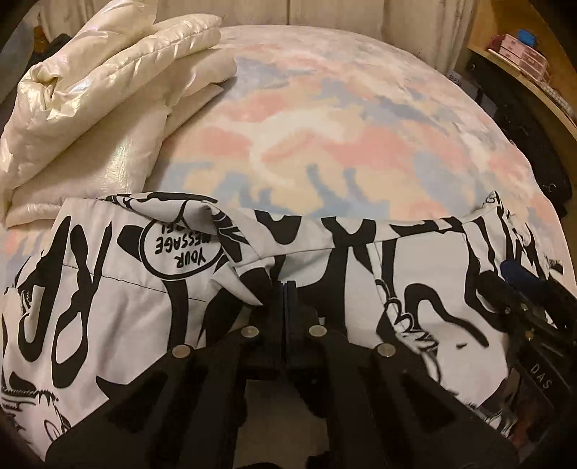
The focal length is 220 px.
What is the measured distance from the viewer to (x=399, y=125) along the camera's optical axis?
0.254m

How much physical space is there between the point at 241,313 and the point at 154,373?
6.3cm

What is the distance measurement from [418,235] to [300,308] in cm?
11.6

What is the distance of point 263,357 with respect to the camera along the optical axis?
70 mm

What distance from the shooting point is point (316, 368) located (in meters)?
0.065

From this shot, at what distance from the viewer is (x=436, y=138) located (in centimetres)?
25.3

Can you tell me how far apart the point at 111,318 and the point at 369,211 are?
0.201 meters

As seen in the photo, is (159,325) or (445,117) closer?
(159,325)

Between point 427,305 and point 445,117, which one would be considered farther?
point 445,117

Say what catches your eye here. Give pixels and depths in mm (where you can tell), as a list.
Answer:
- pastel bedspread (325, 119): 236 mm
- black-and-white printed jacket (415, 274): 136 mm
- folded cream puffer jacket (108, 79)

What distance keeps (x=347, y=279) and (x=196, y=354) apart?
0.097 m

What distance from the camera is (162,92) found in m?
0.173

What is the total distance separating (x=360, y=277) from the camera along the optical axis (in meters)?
0.132

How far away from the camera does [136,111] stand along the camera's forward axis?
15.2 centimetres

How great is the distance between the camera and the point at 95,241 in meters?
0.117

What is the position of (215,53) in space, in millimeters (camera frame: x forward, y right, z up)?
(223, -98, 247)

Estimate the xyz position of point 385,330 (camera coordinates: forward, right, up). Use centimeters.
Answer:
(11.5, 6.1, -6.0)

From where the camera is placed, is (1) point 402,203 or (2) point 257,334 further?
(1) point 402,203
